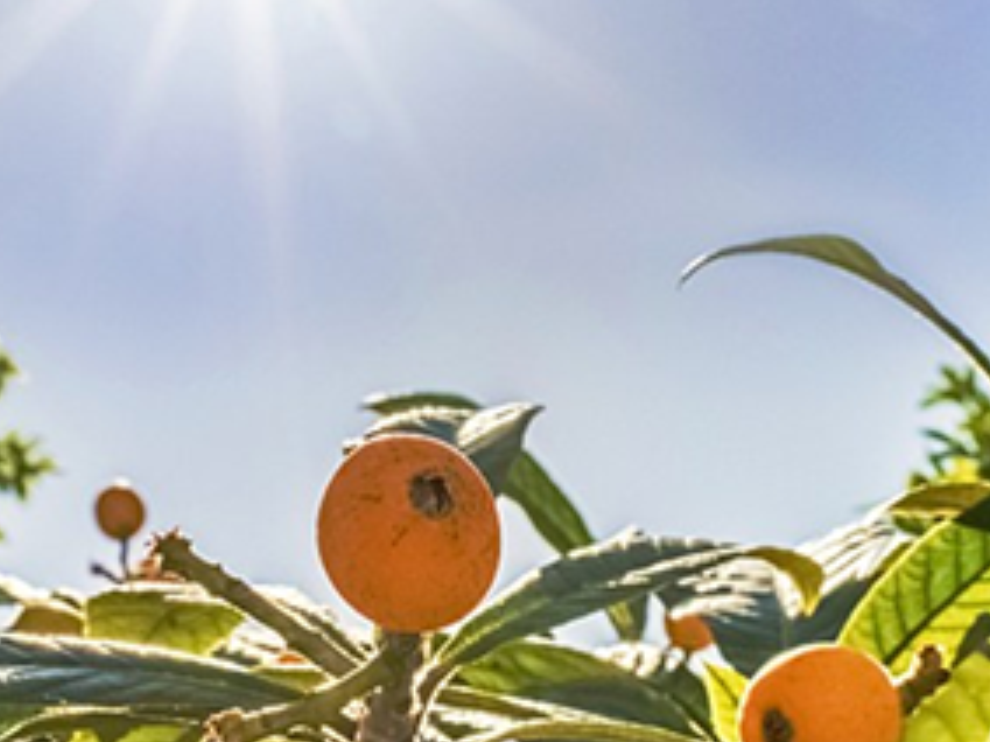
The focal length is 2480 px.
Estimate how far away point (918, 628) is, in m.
0.55
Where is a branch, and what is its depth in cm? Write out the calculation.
Location: (253, 603)
Endpoints: (155, 540), (355, 666)
Span in pixels = √((355 − 155)² + (666 − 540)²) = 236 px
True span ≈ 5.0 cm
Distance from the camera = focal length × true span / span in pixels = 2480 × 5.0 / 236 = 52.5 cm
